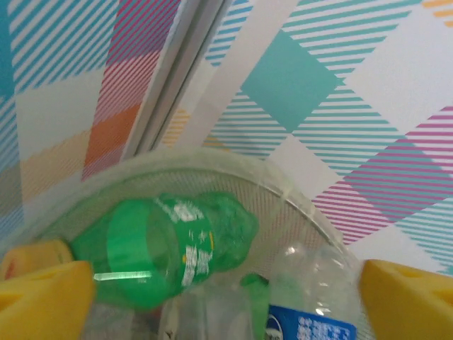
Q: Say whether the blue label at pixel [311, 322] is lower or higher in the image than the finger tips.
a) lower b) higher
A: a)
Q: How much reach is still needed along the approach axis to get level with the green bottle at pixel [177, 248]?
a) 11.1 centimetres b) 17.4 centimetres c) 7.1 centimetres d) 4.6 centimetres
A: d)
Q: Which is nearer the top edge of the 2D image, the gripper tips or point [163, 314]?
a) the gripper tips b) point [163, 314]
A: a)
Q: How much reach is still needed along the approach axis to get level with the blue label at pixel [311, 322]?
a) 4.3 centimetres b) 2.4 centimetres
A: a)
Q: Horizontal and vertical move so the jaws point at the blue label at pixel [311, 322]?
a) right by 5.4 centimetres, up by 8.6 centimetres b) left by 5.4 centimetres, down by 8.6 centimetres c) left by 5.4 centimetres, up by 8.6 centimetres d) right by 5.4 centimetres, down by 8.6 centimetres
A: d)
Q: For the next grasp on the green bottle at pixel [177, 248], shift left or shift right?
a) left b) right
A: a)
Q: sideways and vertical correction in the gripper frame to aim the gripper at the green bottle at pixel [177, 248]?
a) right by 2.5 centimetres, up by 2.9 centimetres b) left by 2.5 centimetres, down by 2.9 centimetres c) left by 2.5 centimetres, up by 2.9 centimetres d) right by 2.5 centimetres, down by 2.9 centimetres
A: b)
